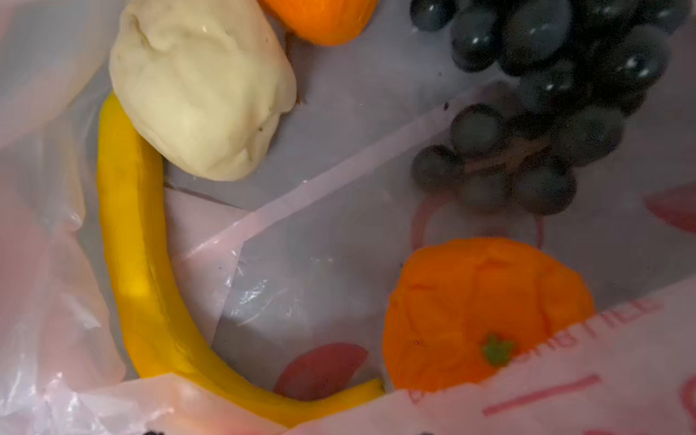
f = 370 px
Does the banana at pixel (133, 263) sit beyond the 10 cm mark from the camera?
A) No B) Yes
B)

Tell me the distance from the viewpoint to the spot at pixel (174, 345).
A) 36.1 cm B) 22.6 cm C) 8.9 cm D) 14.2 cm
D)

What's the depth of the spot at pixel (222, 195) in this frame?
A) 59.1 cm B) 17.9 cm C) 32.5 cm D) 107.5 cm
B)

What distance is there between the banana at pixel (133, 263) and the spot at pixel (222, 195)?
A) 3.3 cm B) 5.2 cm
B)

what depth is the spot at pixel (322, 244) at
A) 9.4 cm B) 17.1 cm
B)

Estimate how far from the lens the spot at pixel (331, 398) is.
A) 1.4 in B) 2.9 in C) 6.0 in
C)

